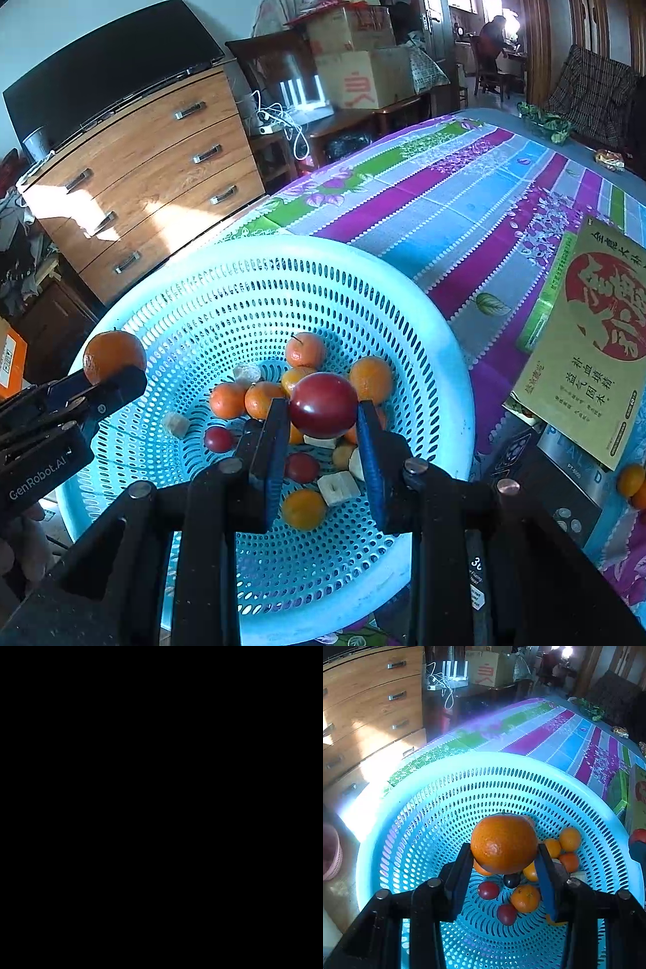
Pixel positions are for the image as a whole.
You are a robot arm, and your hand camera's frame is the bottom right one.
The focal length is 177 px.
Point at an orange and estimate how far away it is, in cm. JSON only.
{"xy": [504, 843], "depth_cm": 9.6}
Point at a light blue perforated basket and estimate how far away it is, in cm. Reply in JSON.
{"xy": [474, 784], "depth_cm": 27.0}
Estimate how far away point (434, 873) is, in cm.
23.0
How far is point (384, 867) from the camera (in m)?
0.142
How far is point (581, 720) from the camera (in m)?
0.837
